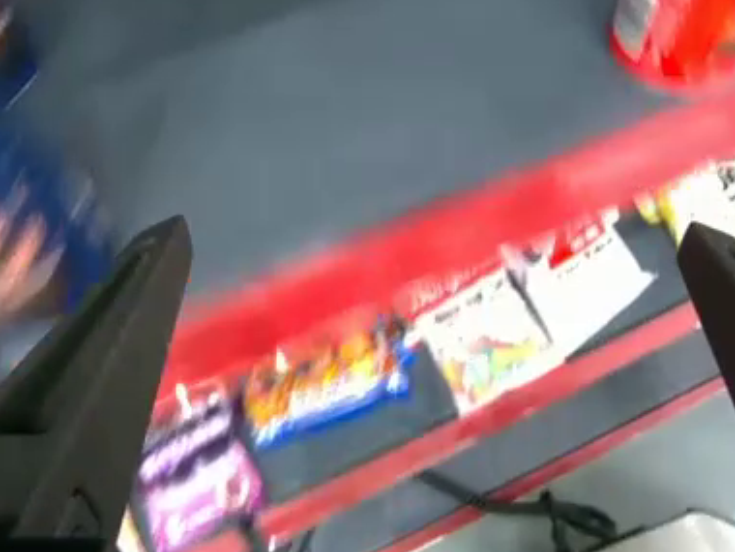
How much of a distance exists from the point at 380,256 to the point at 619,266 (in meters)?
0.491

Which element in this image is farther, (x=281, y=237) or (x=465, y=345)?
(x=465, y=345)

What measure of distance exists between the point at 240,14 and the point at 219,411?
16.58 inches

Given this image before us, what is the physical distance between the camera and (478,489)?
986 millimetres

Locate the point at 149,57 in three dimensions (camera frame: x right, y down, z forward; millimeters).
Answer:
(-112, -113, 332)

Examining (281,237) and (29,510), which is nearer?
(29,510)

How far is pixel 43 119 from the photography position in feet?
1.040

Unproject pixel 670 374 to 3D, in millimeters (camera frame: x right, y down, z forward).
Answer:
(510, 166, 1049)

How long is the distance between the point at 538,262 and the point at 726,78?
15.40 inches

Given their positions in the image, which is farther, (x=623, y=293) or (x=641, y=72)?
(x=623, y=293)

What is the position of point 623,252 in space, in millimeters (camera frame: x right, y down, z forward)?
(282, -25, 685)

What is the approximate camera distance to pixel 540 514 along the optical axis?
3.357 feet

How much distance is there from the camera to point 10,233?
0.694 ft

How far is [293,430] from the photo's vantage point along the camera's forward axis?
62.4cm

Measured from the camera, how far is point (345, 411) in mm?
627

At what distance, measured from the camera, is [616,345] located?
67.6cm

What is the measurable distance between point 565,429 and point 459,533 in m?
0.241

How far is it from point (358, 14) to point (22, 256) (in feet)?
0.686

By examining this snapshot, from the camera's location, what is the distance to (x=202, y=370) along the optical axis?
0.897 feet

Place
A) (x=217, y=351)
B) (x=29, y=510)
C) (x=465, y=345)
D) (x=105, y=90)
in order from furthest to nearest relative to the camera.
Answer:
(x=465, y=345) → (x=105, y=90) → (x=217, y=351) → (x=29, y=510)

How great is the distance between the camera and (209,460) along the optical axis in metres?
0.622

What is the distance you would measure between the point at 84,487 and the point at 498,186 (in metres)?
0.226

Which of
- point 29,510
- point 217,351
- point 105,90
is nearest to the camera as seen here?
point 29,510
